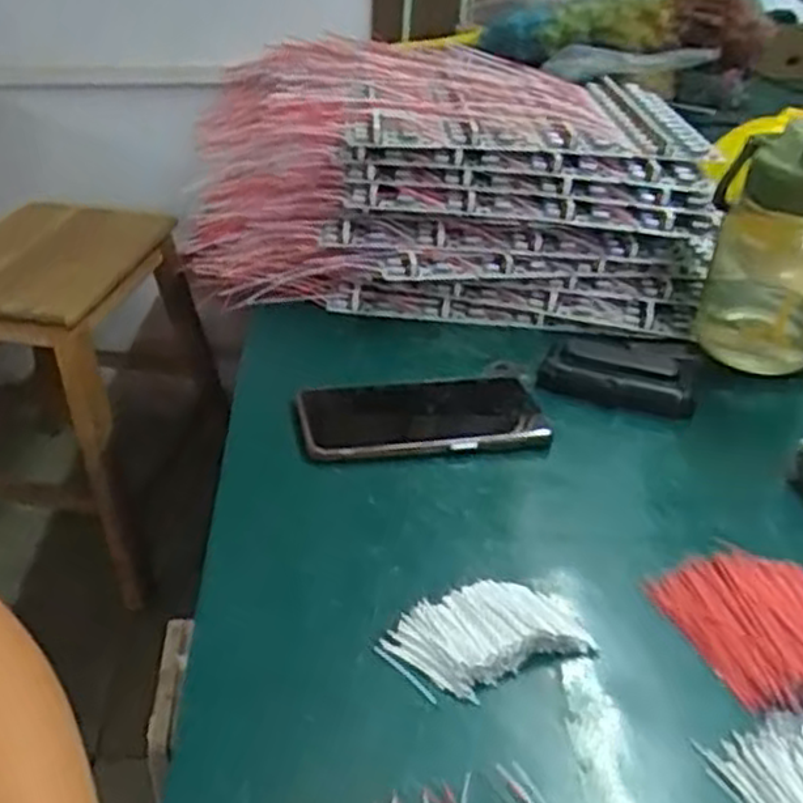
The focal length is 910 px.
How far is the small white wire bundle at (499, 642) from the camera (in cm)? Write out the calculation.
Edges: (398, 670), (566, 602)
Real size: about 9.1 cm
Size in the image = sqrt((566 - 398)^2 + (670 - 602)^2) = 181 px
Depth = focal length * real size / size in the image = 910 * 9.1 / 181 = 45.8 cm
